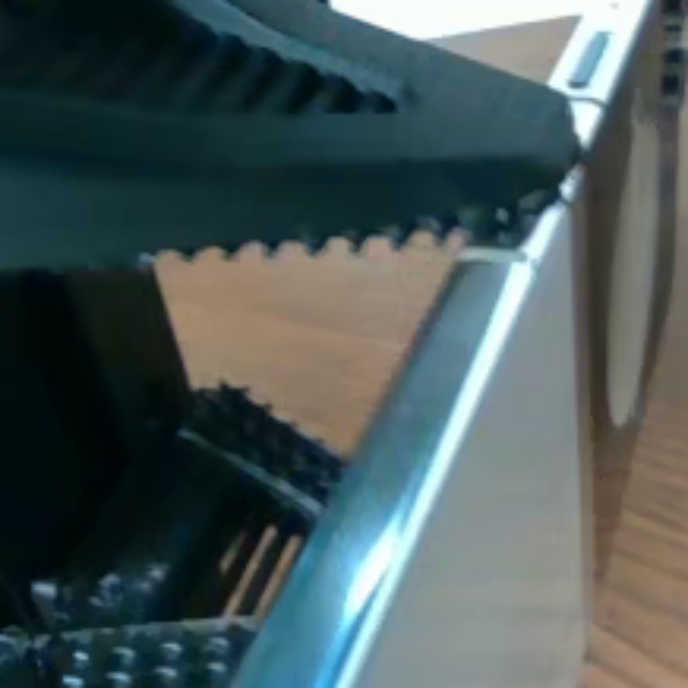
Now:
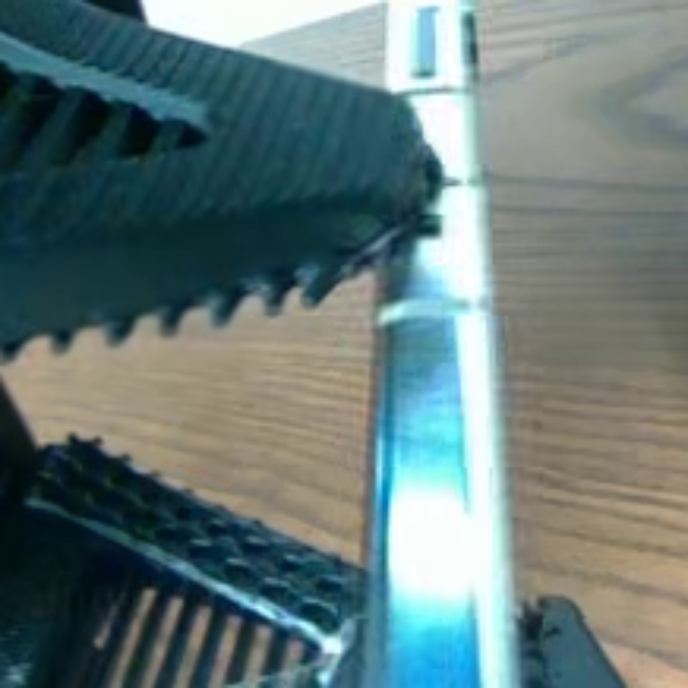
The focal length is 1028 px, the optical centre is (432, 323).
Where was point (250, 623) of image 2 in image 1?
hidden
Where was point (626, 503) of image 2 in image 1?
out of view
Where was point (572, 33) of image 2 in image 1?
out of view
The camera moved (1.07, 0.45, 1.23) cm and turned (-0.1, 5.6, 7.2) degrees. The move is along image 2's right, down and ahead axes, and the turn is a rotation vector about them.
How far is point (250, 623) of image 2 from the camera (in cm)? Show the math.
Same point in image 1: hidden, so can't triangulate
Estimated depth ~ 13.6 cm
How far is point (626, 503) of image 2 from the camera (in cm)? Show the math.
Same point in image 1: out of view, so can't triangulate
Estimated depth ~ 30.7 cm
